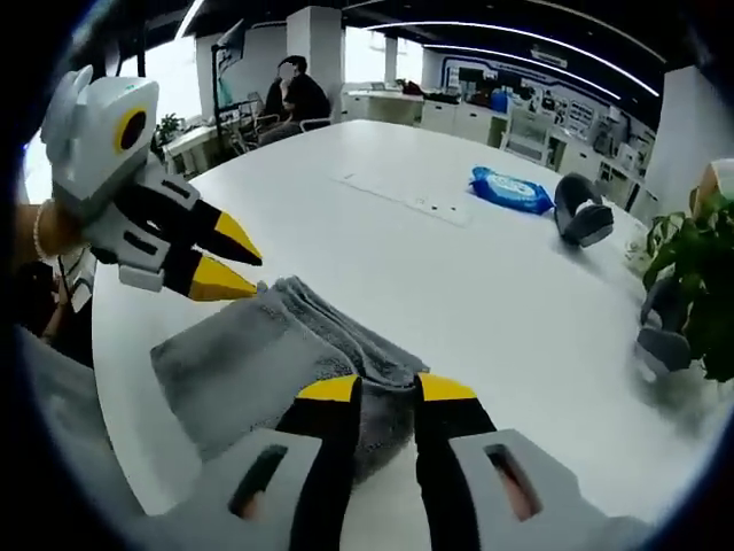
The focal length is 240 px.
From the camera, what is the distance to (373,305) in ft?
0.805

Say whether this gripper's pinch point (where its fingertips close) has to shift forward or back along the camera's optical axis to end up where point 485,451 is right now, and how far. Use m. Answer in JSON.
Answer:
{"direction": "back", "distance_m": 0.080}

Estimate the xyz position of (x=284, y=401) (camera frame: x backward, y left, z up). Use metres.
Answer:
(-0.152, 0.071, -0.100)

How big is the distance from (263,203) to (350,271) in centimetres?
25.1

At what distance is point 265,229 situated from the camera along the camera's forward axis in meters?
0.343

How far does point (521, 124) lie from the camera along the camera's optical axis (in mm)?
1845

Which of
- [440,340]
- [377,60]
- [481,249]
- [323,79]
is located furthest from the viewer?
[377,60]

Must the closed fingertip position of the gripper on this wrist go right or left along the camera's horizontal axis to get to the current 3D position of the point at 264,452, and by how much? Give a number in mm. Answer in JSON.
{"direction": "left", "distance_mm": 43}

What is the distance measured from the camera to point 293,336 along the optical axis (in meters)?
0.189

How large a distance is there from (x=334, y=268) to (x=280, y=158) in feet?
1.607

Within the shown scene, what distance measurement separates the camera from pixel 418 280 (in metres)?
0.272

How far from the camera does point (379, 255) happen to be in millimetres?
302

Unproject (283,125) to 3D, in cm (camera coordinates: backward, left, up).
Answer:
(-171.0, 82.8, 122.2)

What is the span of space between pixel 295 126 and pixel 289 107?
219mm

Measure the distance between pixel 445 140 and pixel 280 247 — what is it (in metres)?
0.714

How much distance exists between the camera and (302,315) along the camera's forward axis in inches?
7.99

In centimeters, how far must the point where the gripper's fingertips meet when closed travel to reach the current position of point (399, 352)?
6.4

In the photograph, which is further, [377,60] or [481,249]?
[377,60]

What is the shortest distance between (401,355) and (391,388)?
34mm

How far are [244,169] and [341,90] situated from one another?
1968mm

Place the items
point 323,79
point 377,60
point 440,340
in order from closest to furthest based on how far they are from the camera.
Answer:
point 440,340, point 323,79, point 377,60

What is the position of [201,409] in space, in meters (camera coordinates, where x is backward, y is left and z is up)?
(-0.129, 0.143, -0.113)

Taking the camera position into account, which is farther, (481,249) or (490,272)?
(481,249)

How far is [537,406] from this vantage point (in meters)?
0.160

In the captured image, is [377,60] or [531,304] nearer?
[531,304]

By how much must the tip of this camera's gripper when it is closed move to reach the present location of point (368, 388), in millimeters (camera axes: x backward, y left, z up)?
(-36, 20, -34)

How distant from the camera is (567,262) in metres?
0.304
